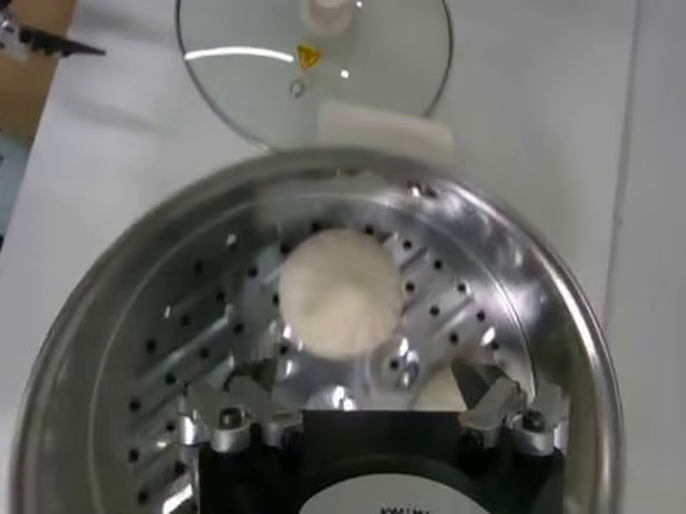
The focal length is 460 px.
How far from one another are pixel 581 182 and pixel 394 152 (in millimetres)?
362

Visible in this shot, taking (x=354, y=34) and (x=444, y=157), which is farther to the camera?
(x=354, y=34)

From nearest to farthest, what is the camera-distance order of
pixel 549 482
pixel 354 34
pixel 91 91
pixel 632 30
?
pixel 549 482 → pixel 91 91 → pixel 354 34 → pixel 632 30

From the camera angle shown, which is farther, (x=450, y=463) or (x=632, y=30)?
(x=632, y=30)

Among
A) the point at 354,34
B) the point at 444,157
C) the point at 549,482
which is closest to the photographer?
the point at 549,482

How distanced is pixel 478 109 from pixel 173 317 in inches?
15.36

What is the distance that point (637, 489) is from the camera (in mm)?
469

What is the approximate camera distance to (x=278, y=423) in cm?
14.6

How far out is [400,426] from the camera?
157mm

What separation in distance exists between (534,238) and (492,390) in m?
0.110

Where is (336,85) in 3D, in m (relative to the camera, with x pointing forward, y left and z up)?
(0.483, 0.007, 0.178)

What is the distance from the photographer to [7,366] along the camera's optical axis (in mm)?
401

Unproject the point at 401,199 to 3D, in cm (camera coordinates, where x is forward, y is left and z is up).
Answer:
(28.5, -3.6, 3.5)

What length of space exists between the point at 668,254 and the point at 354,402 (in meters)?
0.431

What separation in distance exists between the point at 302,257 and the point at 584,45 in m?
0.476

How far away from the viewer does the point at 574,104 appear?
0.524 meters

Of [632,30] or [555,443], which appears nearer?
[555,443]

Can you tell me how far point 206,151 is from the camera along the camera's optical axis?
45.5 centimetres

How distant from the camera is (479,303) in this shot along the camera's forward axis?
12.47 inches

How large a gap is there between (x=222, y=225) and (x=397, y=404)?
15.9 cm

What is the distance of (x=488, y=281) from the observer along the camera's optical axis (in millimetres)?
312

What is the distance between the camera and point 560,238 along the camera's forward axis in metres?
0.498

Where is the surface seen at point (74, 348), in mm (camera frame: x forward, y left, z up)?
(217, 127, -43)
